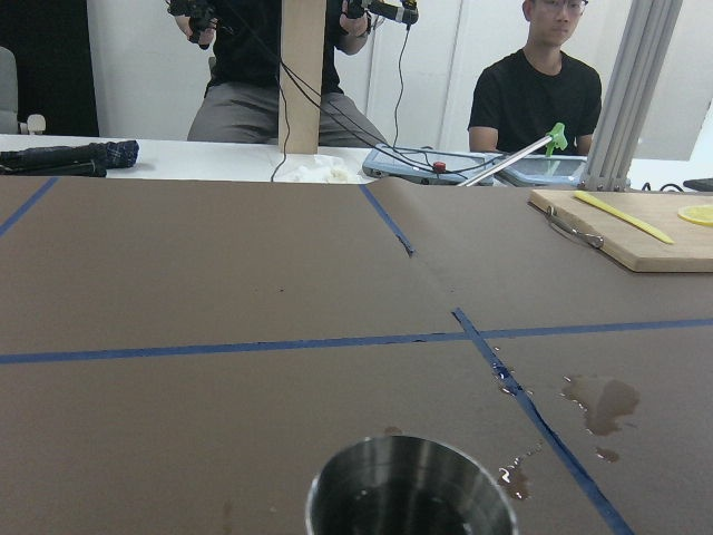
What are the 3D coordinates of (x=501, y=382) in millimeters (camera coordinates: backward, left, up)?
(-361, -101, -78)

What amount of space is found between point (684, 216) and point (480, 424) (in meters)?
0.511

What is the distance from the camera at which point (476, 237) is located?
582 millimetres

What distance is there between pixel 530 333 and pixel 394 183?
1.185ft

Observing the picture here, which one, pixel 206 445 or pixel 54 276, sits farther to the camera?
pixel 54 276

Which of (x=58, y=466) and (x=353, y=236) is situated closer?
(x=58, y=466)

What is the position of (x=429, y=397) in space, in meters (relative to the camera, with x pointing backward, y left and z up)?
(-0.340, -0.047, -0.083)

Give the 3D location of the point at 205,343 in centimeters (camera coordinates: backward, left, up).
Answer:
(-36.7, 10.7, -5.2)

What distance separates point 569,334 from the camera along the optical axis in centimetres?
42.4

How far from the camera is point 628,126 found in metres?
0.750

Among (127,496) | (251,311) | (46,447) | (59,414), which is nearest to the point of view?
(127,496)

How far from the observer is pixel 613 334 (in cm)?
43.1

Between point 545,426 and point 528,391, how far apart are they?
3.3 cm

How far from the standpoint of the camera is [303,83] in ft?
3.404

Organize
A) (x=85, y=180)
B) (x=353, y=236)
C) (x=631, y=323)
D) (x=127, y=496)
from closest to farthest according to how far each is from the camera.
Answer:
(x=127, y=496) → (x=631, y=323) → (x=353, y=236) → (x=85, y=180)

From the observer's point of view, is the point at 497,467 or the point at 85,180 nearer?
the point at 497,467

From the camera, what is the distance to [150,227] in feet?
1.719

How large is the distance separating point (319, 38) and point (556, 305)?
0.767 m

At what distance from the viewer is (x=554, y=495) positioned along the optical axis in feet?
0.919

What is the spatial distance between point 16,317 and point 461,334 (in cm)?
33.1

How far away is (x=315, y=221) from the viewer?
0.579m

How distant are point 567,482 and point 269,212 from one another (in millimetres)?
414

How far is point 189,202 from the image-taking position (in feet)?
1.942
